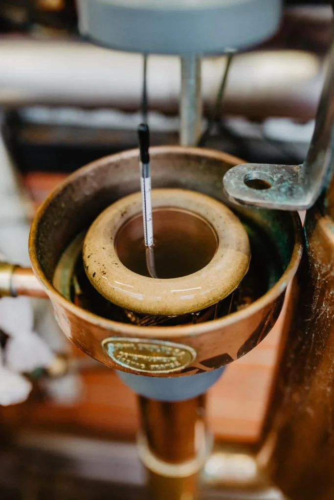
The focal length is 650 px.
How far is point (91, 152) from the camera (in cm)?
78.3
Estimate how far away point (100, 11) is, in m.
0.48
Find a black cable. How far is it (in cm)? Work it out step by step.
Location: (217, 102)
Endpoints: (202, 146), (233, 50)
Span in the image = √((233 − 202)² + (146 − 50)²) = 101 px
True span ≈ 9.2 cm
Distance from the camera = focal length × true span / span in the image = 650 × 9.2 / 101 = 59.2 cm
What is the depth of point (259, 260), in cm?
52.4
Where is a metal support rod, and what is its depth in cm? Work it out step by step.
Location: (190, 100)
Endpoints: (189, 145), (191, 54)
Span in the image = √((191 − 189)² + (145 − 54)²) = 91 px
True span ≈ 8.1 cm
Distance from the camera = focal length × true span / span in the image = 650 × 8.1 / 91 = 57.9 cm
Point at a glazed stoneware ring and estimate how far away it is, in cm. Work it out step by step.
Location: (171, 288)
Endpoints: (84, 262), (249, 252)
Span in the image = √((249 − 84)² + (262 − 252)²) = 165 px
True span ≈ 11.5 cm
Distance from the camera = focal length × true span / span in the image = 650 × 11.5 / 165 = 45.3 cm
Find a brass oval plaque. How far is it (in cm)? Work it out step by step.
Location: (149, 355)
Endpoints: (103, 347), (193, 360)
Span in the image = √((193 − 103)² + (360 − 347)²) = 91 px
True span ≈ 5.9 cm
Distance from the camera = focal length × true span / span in the image = 650 × 5.9 / 91 = 42.1 cm
